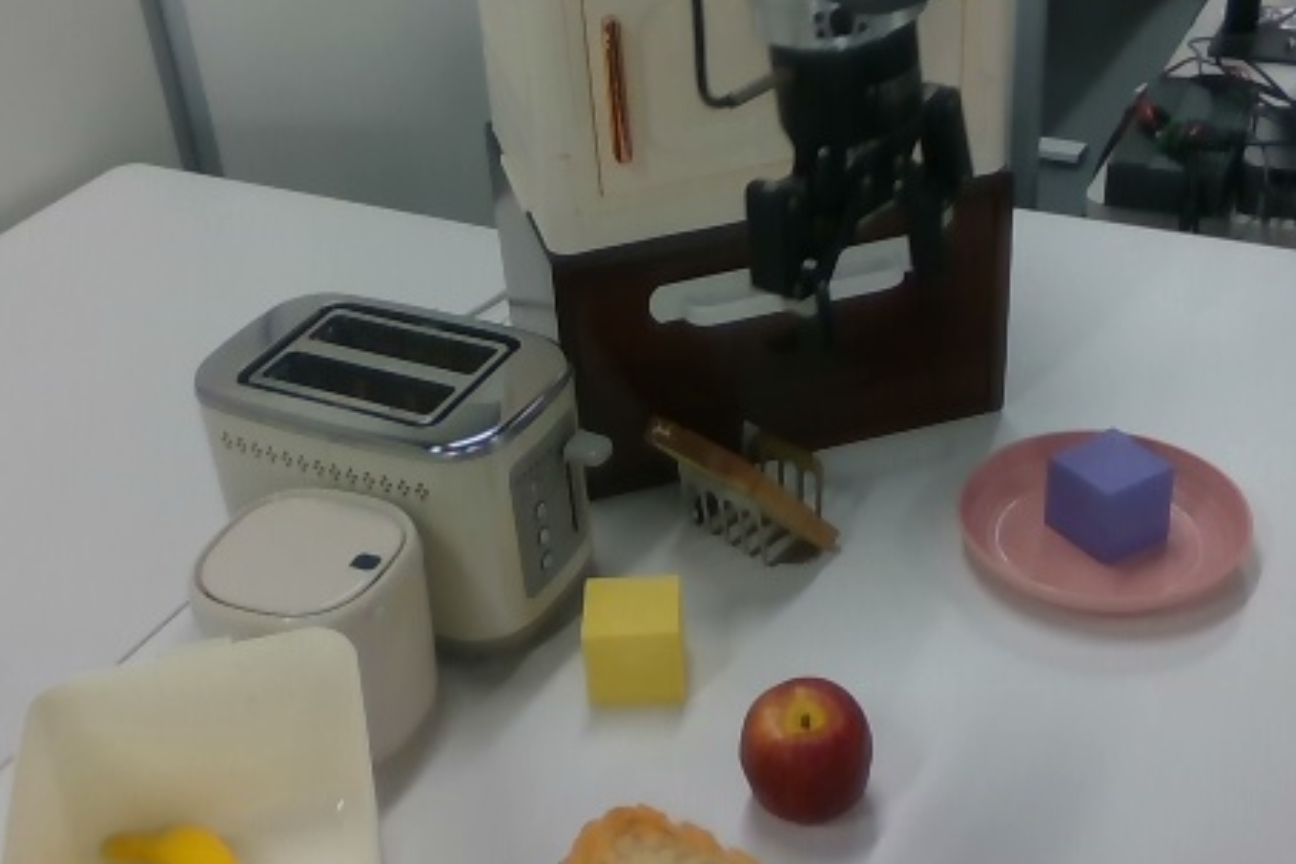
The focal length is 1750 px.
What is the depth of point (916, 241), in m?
0.973
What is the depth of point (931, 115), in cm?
93.1
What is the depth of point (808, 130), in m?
0.871
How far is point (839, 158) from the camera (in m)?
0.883
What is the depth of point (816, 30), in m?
0.830
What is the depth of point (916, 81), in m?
0.866
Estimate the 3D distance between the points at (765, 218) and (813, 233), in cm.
3.6
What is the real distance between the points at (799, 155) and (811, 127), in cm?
2.0
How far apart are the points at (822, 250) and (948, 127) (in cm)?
10.6
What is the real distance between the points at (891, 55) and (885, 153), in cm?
7.0
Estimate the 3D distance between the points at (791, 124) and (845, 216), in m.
0.054
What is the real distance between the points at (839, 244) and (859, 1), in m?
0.197
